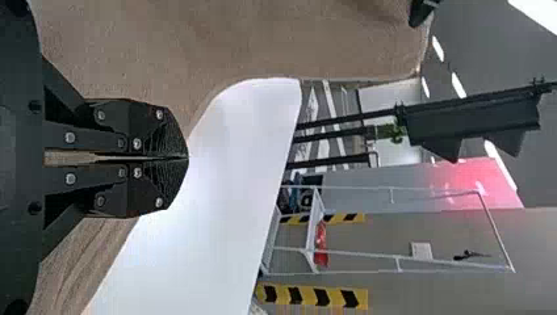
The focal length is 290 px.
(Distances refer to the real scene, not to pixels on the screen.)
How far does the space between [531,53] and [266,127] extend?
519.4cm

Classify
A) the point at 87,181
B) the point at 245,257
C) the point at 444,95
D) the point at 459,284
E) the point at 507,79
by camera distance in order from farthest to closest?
the point at 444,95, the point at 507,79, the point at 459,284, the point at 245,257, the point at 87,181

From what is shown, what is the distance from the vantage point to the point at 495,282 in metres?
1.648

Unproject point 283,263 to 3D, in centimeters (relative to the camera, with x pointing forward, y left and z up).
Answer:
(217.6, -0.2, -81.8)

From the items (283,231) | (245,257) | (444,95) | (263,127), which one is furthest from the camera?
(444,95)

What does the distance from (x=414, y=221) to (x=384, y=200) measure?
0.916ft

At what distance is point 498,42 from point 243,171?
5946mm

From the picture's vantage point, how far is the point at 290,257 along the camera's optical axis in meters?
2.188

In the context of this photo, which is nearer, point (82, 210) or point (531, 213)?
point (82, 210)

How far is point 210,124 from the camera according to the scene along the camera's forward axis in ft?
1.288

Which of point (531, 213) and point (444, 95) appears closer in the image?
point (531, 213)

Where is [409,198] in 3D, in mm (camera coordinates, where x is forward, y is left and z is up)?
(2223, -989, -333)

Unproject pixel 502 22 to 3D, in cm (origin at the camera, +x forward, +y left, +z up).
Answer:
(454.1, -352.9, 214.5)

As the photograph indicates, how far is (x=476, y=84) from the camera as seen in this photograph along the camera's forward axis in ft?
18.442

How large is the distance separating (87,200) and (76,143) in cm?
2.8

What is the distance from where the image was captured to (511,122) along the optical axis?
168.8 centimetres

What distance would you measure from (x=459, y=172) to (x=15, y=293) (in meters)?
2.735

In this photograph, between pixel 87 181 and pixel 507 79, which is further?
pixel 507 79

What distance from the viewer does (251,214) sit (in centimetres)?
46.7

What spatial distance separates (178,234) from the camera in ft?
1.010

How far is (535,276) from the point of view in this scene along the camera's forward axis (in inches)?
63.46

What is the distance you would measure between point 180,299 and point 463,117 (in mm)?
1986

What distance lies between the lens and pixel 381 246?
6.716 ft
